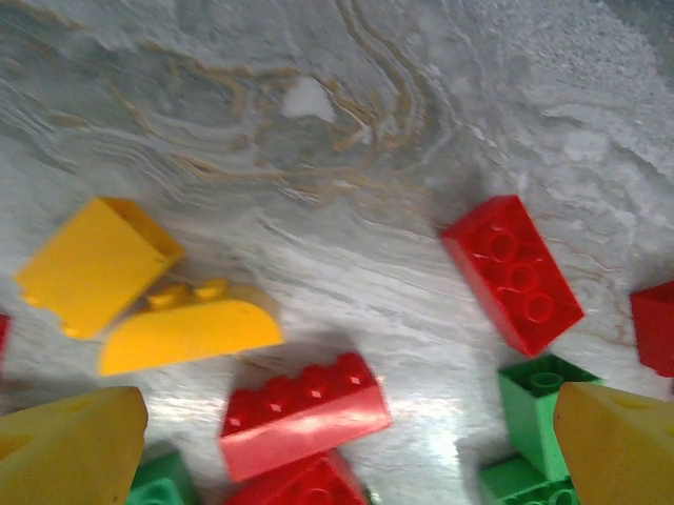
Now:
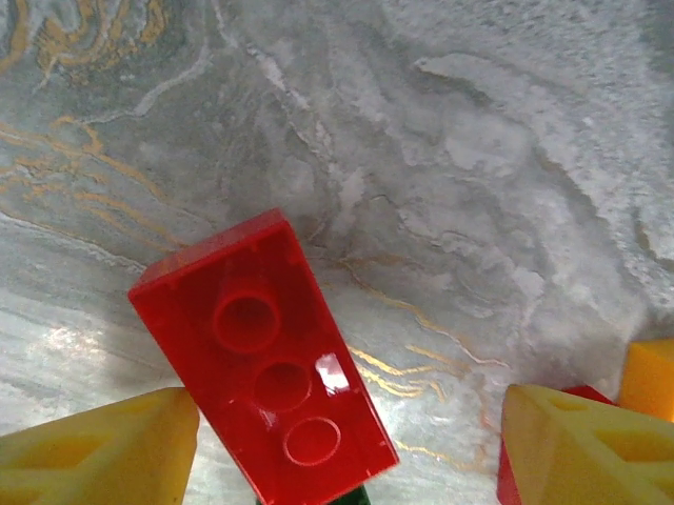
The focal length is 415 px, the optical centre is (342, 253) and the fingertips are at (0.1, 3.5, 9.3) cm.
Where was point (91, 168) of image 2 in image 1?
[405, 193]
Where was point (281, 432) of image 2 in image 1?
[524, 304]
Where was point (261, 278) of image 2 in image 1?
[507, 224]
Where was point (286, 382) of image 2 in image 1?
[523, 276]
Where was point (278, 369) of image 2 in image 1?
[518, 269]
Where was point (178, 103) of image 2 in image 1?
[439, 156]
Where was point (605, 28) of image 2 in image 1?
[636, 73]
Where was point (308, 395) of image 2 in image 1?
[534, 282]
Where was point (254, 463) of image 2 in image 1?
[515, 321]
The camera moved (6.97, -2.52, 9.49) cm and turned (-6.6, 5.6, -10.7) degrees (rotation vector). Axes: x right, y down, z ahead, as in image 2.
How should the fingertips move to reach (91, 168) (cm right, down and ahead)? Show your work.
Same point in image 1: (405, 193)
Lens distortion: small
With the camera's turn undone = (405, 193) rotated by (6.6, -5.6, 10.7) degrees = (380, 154)
Shift in x = 380 − 91 = 289 px
Pixels from centre = 380 − 342 = 38 px
Depth = (focal length × move right − pixels from centre × move ahead) ÷ shift = (415 × 6.97 − 38 × 9.49) ÷ 289 = (2892.55 − 360.62) ÷ 289 = 2531.93 ÷ 289 = 8.8 cm
Right of the camera = (x − centre x) × depth ÷ focal length = (91 − 342) × 8.8 ÷ 415 = -5.3 cm
Down from the camera = (y − centre y) × depth ÷ focal length = (168 − 253) × 8.8 ÷ 415 = -1.8 cm
From the fingertips = (right, down, depth) − fingertips = (-5.3, -1.8, 8.8) − (0.1, 3.5, 9.3) = (-5.4, -5.3, -0.5) cm
If I closed now, would that point be between the fingertips? no
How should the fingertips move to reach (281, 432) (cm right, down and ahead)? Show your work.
Same point in image 1: (524, 304)
Lens distortion: small
With the camera's turn undone = (524, 304) rotated by (6.6, -5.6, 10.7) degrees = (468, 283)
Shift in x = 468 − 281 = 187 px
Pixels from centre = 468 − 342 = 126 px
Depth = (focal length × move right − pixels from centre × move ahead) ÷ shift = (415 × 6.97 − 126 × 9.49) ÷ 187 = (2892.55 − 1195.74) ÷ 187 = 1696.81 ÷ 187 = 9.1 cm
Right of the camera = (x − centre x) × depth ÷ focal length = (281 − 342) × 9.1 ÷ 415 = -1.3 cm
Down from the camera = (y − centre y) × depth ÷ focal length = (432 − 253) × 9.1 ÷ 415 = 3.9 cm
From the fingertips = (right, down, depth) − fingertips = (-1.3, 3.9, 9.1) − (0.1, 3.5, 9.3) = (-1.4, 0.4, -0.2) cm
If I closed now, would that point be between the fingertips? yes
